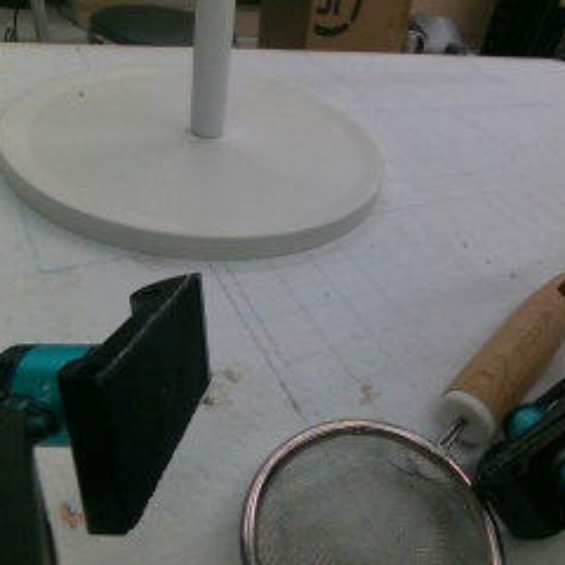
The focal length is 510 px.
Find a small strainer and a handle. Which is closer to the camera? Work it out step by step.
Small strainer: at (363, 500), depth ≈ 15.6 cm
Handle: at (488, 389), depth ≈ 17.8 cm
Compare the depths: 15.6 < 17.8
Closer: small strainer
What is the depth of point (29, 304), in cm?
18.9
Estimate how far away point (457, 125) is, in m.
0.420
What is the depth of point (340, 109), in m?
0.396
